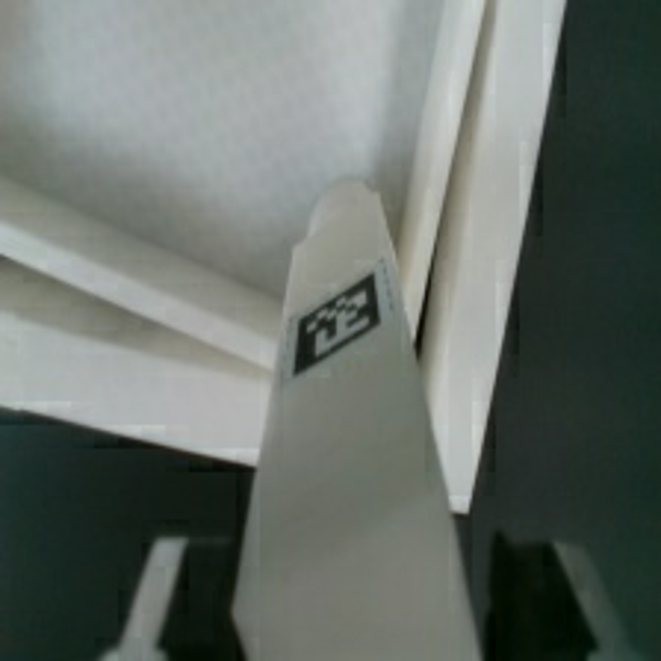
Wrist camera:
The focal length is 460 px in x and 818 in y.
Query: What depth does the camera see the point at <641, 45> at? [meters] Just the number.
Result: 0.180
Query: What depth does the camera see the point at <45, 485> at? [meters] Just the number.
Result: 0.213
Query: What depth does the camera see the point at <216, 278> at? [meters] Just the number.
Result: 0.187
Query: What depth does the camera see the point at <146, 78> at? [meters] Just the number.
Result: 0.175
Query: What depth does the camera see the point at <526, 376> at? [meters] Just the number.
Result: 0.209
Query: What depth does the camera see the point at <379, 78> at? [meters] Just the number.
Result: 0.178
